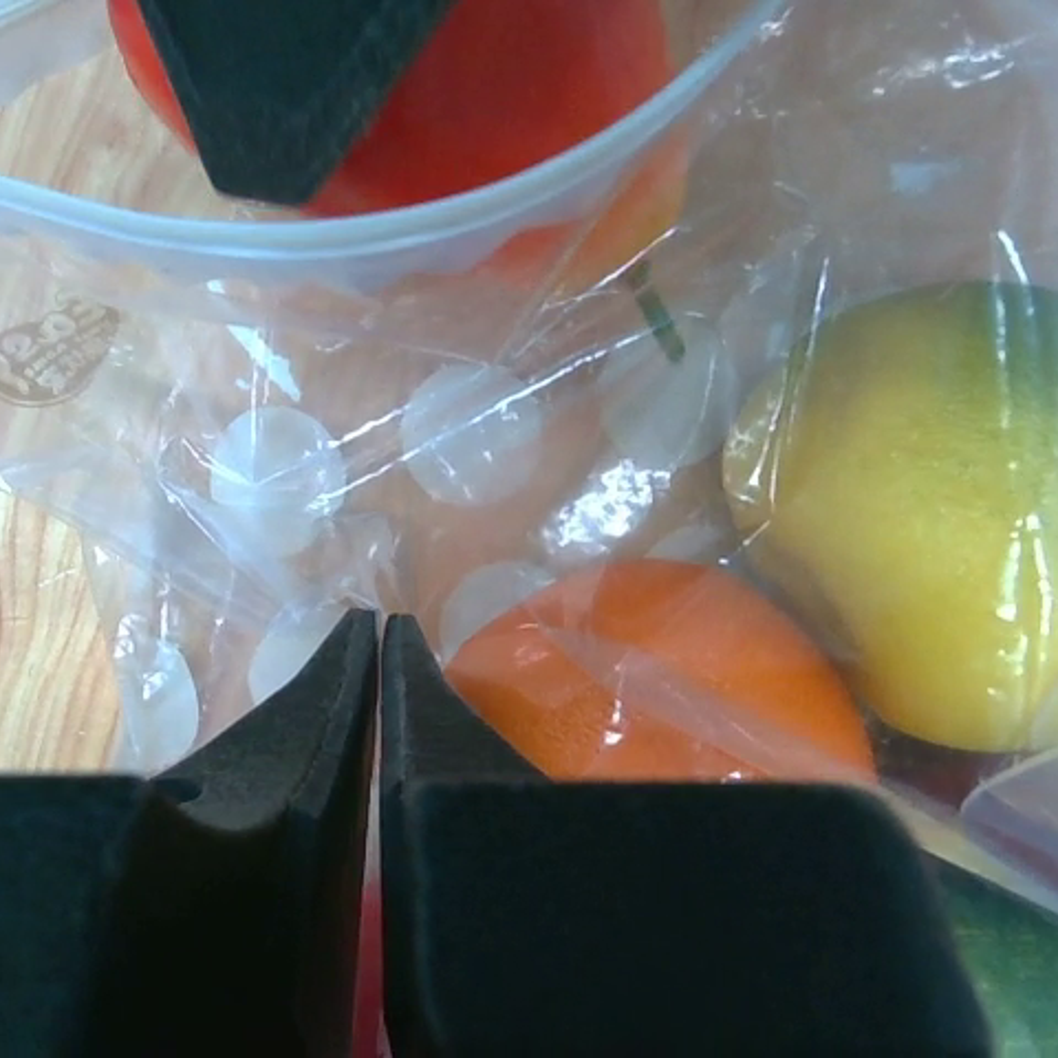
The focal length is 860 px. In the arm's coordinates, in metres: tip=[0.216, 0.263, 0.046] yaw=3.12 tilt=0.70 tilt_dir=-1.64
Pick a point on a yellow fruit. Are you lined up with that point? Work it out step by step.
Yellow fruit: pixel (924, 474)
Where the gripper would land if lowered straight down: (379, 599)
Gap right in the picture ~ 0.074 m
Gap up in the picture ~ 0.032 m
Picture right, in the arm's axes = (cos(yaw), sin(yaw)) = (cos(3.12), sin(3.12)) = (-1.000, 0.022)
Picture up, in the arm's axes = (-sin(yaw), cos(yaw)) = (-0.022, -1.000)
Move = gap right * picture right + gap up * picture up = 0.074 * (-1.000, 0.022) + 0.032 * (-0.022, -1.000) = (-0.075, -0.030) m
Target = tip + move = (0.216, 0.263) + (-0.075, -0.030) = (0.141, 0.233) m
Length of the move = sqrt((-0.075)**2 + (-0.030)**2) = 0.081 m
Lined up (within 0.02 m)? 0.081 >= 0.02, so no
